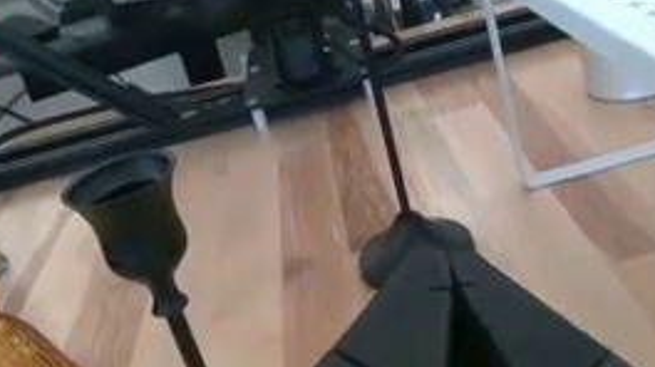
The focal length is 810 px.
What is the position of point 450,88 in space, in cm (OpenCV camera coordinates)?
(10.9, -8.4, 70.4)

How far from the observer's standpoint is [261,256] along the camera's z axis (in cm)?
51.7

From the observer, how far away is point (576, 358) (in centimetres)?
7.3

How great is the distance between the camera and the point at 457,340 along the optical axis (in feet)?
0.283

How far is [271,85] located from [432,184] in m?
0.262

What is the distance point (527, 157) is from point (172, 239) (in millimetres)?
368

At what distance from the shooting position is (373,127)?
0.664 m

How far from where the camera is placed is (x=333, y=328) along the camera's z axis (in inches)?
16.75

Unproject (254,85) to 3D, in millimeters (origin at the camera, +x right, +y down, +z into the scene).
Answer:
(-67, -92, 758)

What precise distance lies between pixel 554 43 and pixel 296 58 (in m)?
0.239

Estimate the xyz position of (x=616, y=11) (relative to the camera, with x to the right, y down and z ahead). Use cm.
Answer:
(10.6, -6.3, 28.8)

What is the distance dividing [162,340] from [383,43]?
0.435 metres

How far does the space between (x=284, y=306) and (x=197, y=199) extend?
194mm

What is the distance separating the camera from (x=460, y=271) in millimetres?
97

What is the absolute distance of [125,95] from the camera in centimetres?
75.1

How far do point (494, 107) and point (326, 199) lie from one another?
0.548 feet

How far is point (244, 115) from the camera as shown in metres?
0.756

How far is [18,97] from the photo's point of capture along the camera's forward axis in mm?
971
